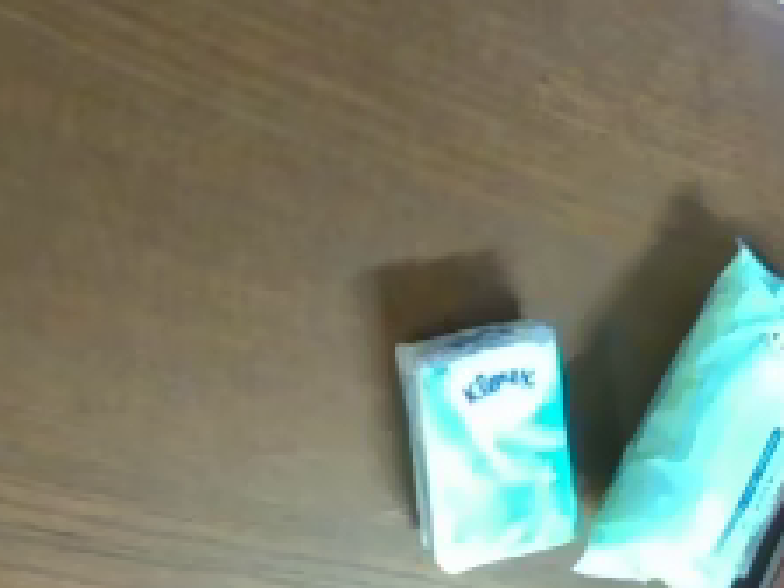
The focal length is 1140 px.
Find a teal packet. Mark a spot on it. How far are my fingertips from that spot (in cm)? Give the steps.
Where the fingertips would meet: at (298, 543), depth ≈ 9.5 cm
Teal packet: at (481, 379), depth ≈ 37.9 cm
Forward = object depth − fingertip depth = 37.9 − 9.5 = 28.4 cm
Right of the fingertips ≈ 5.8 cm
Down from the fingertips ≈ 4.6 cm
Total distance = √(forward² + right² + down²) = √(28.4² + 5.8² + 4.6²) = 29.3 cm
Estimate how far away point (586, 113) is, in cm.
41.8
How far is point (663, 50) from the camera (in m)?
0.424
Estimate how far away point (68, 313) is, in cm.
37.7
